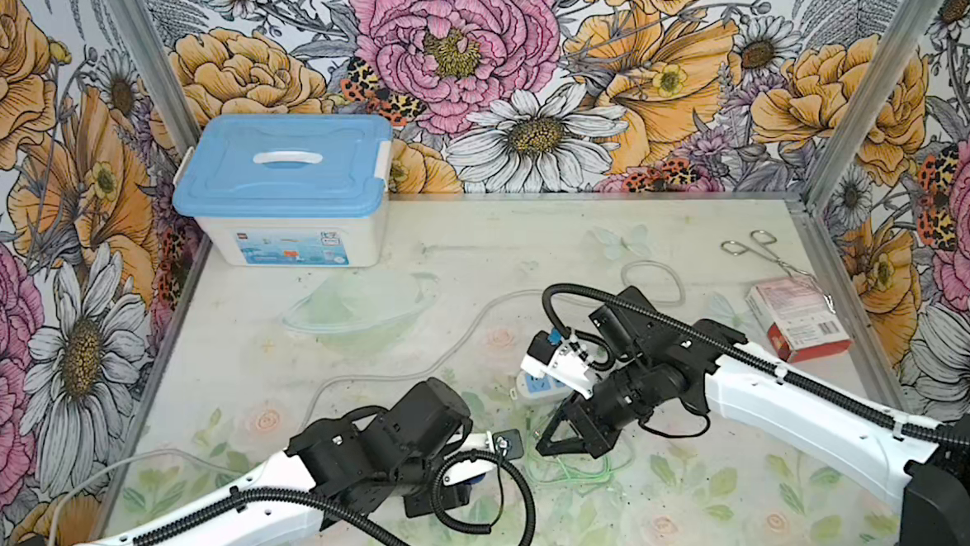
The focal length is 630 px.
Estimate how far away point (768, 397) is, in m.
0.538
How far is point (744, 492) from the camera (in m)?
0.872
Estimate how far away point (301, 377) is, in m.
0.998
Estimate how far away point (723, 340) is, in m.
0.605
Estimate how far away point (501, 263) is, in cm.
113.8
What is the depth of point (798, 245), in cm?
116.6
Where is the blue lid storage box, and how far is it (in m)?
(270, 211), 0.990 m
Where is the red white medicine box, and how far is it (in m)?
(800, 324), 1.002 m
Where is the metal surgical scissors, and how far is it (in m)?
(764, 240), 1.171 m
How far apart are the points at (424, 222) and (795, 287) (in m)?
0.664
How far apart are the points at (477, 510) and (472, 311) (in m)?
0.332
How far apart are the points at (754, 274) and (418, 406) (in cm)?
77.6
